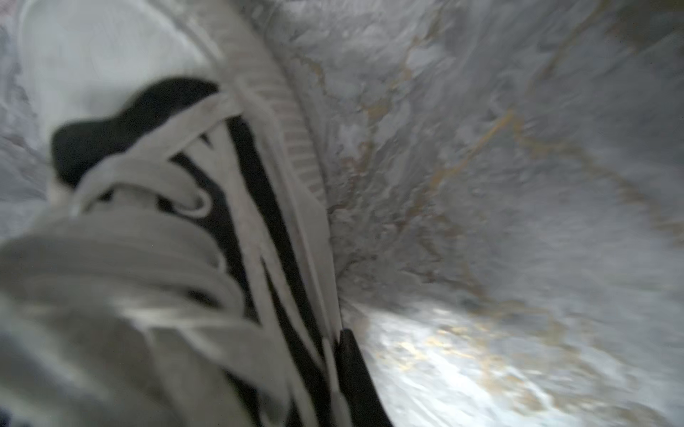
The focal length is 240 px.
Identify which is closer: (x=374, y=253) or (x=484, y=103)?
(x=484, y=103)

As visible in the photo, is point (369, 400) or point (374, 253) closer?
point (369, 400)

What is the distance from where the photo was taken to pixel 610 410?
3.58 inches

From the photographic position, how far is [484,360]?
3.98 inches

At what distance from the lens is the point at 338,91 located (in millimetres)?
94

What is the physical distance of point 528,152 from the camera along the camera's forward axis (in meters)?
0.081

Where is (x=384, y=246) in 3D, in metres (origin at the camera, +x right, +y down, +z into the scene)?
(0.023, 0.015, 0.103)

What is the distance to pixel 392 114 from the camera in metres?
0.091

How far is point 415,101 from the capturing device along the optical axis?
8.8 cm

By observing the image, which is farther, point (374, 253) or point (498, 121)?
point (374, 253)

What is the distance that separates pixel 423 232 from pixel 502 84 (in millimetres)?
54

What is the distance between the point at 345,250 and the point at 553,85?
0.295 ft

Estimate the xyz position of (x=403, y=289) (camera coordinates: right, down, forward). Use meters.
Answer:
(0.031, 0.033, 0.105)

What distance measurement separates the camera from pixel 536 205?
84mm

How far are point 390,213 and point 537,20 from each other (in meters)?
0.073

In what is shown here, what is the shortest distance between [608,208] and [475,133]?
0.047 m

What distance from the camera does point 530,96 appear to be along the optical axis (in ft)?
0.255

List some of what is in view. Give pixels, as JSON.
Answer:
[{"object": "shoe", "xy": [185, 221]}]
